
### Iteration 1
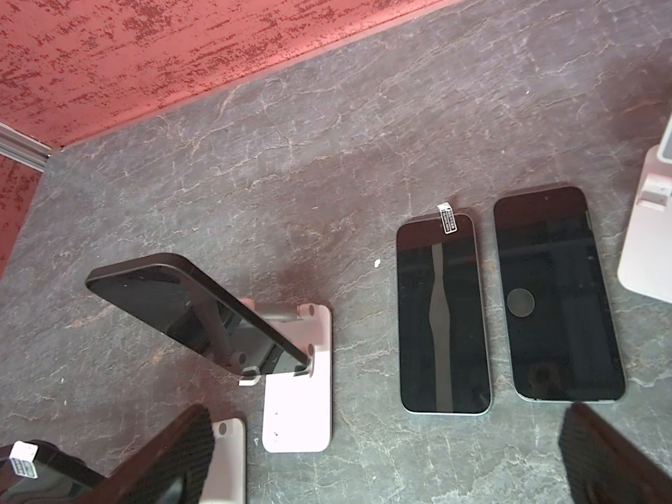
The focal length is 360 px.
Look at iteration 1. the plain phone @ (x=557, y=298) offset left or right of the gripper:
right 13.1 cm

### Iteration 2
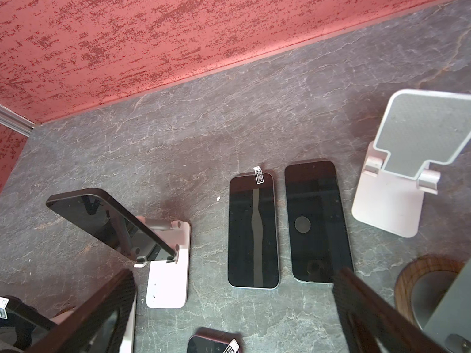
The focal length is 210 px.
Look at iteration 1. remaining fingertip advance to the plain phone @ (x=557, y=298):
14.9 cm

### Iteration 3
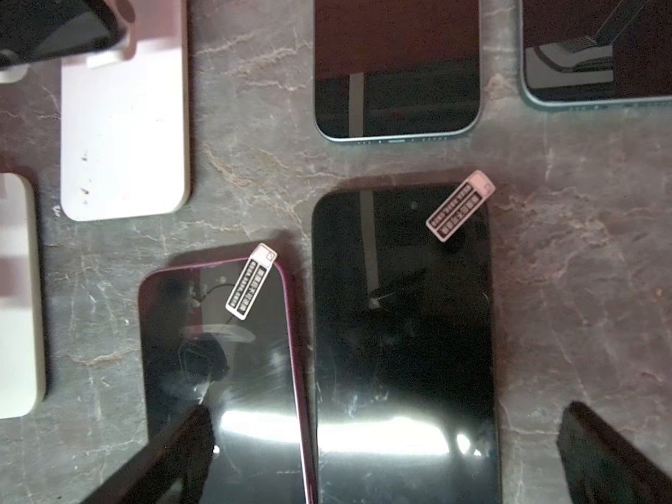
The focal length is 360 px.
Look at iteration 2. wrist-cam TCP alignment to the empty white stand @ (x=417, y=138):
right 18.3 cm and up 1.8 cm
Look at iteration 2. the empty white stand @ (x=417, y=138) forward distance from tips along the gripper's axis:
12.5 cm
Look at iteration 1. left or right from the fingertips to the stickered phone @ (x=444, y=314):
right
